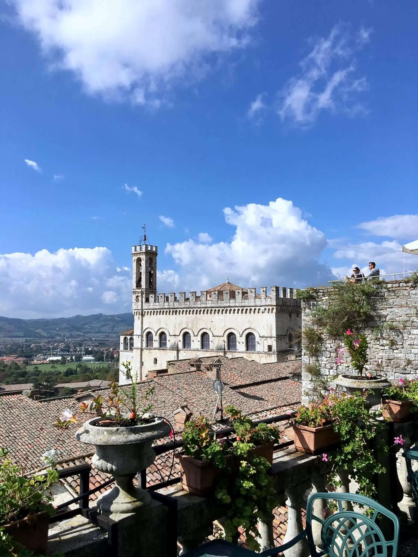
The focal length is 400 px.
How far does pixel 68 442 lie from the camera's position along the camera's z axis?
11531 millimetres

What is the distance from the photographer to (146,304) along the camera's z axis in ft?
136

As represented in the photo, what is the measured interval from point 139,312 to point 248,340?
502 inches

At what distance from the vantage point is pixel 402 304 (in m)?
10.2

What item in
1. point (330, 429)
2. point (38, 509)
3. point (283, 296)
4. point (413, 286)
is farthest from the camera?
point (283, 296)

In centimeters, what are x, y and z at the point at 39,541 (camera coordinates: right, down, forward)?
(-86, 134, 205)

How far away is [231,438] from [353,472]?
1335mm

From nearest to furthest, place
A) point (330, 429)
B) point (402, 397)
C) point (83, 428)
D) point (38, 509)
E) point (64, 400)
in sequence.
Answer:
point (38, 509), point (83, 428), point (330, 429), point (402, 397), point (64, 400)

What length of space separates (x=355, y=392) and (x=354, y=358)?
659mm

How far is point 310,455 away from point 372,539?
991 millimetres

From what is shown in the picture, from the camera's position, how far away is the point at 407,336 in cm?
1010

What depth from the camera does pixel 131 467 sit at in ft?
7.85

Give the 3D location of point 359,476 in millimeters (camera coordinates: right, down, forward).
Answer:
(1413, 1857, 3785)

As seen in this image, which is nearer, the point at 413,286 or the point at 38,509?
the point at 38,509

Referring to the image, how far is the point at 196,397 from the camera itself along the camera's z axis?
1662cm

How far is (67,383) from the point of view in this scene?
6347 centimetres

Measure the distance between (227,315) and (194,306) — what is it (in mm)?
3674

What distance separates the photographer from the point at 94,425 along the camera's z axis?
8.46 ft

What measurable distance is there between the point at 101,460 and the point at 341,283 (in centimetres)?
980

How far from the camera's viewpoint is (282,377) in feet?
75.9

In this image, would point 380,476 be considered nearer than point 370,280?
Yes

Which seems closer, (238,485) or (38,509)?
(38,509)

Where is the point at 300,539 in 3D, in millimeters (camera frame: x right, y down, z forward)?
(612, 1744, 2693)
